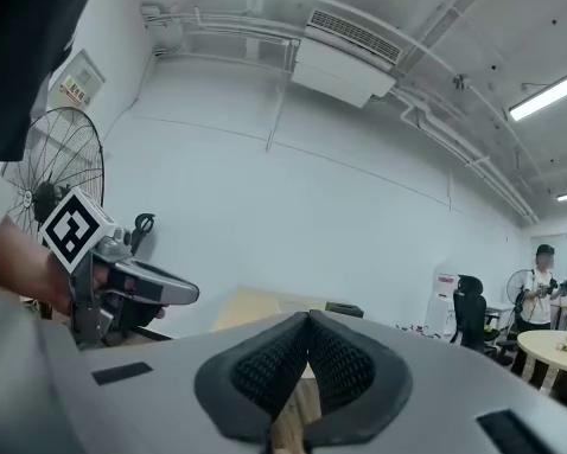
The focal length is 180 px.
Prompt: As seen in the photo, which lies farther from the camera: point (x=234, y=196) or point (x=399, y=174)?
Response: point (x=399, y=174)

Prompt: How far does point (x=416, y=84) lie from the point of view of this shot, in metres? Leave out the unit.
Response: 1.30

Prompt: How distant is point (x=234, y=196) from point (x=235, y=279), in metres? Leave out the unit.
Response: 0.71

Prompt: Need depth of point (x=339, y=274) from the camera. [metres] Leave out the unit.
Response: 1.59

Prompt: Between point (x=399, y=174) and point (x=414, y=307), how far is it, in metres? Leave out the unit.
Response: 1.61

